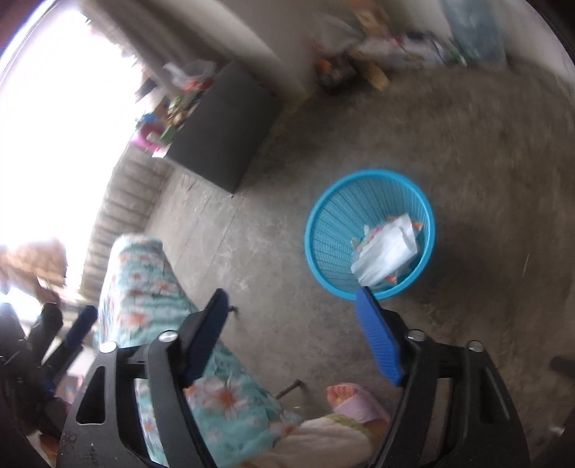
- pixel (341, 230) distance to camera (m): 0.501
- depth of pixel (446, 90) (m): 0.551
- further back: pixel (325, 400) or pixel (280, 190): pixel (280, 190)
